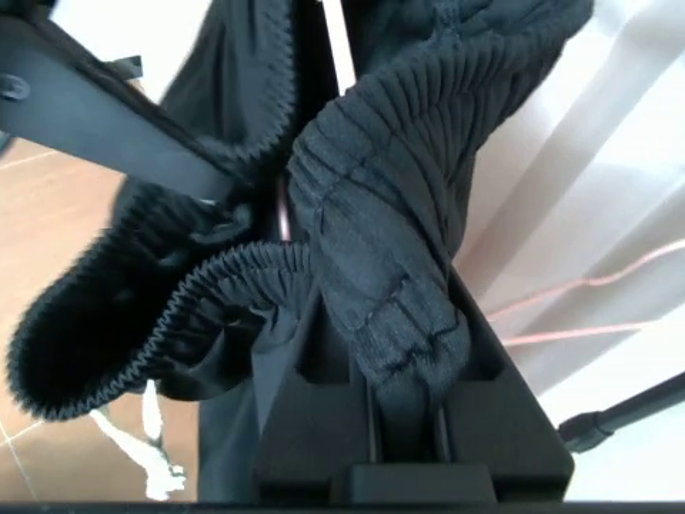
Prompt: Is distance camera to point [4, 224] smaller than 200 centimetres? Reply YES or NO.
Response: YES

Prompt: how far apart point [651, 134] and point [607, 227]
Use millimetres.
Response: 153 millimetres

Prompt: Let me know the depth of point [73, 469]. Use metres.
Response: 1.038 metres

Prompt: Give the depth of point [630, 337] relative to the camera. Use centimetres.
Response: 64.0 centimetres

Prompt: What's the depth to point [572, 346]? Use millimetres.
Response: 757 millimetres

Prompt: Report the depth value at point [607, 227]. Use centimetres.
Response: 64.6 centimetres

